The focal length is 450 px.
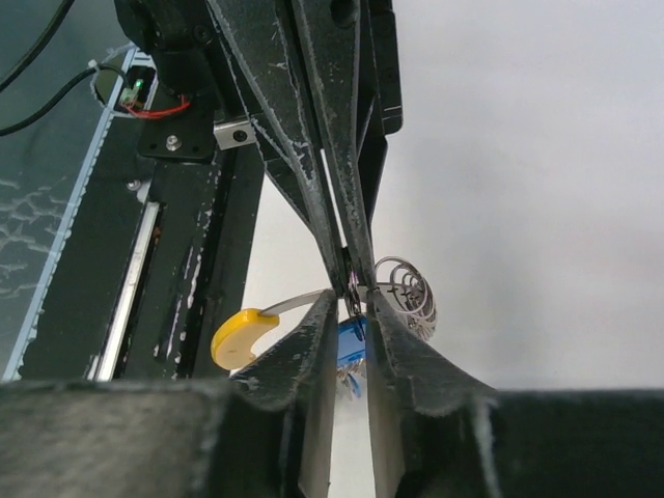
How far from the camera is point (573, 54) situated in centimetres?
49.0

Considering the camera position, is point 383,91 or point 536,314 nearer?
point 383,91

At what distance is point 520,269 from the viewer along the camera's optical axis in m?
0.381

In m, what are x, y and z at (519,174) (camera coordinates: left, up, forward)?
(-0.182, 0.072, 0.422)

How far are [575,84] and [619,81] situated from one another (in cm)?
5.3

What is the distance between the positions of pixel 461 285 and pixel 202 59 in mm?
304

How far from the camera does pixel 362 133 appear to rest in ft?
0.492

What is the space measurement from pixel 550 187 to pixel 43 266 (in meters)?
0.457

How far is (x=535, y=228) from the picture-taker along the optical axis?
397mm

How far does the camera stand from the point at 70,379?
1.129ft

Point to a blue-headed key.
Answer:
(353, 340)

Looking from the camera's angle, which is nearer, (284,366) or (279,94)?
(284,366)

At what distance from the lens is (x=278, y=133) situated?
132mm

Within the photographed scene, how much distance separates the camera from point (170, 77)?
0.421 m

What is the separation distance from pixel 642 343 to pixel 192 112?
1.499 feet

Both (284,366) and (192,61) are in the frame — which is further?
(192,61)

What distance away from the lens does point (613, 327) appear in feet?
1.175

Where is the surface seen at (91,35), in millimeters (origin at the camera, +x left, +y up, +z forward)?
(258, 230, 492)
